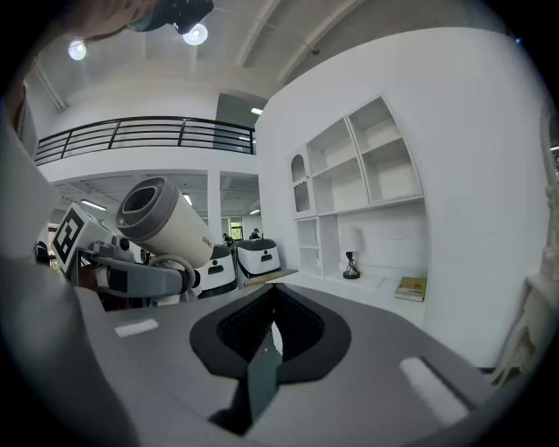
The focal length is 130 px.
**Question:** Length of the straight line joining point (223, 114) and point (180, 235) (cm)? Number only.
**Answer:** 395.3

**Question:** Which is nearer to the camera, would you say: point (300, 135) or point (180, 235)?
**Answer:** point (180, 235)

**Question:** Quick one: point (387, 309) or point (352, 129), which is farther out from the camera?
**Answer:** point (352, 129)

**Question:** Point (223, 114): less than 500cm from camera? (yes/no)
**Answer:** Yes

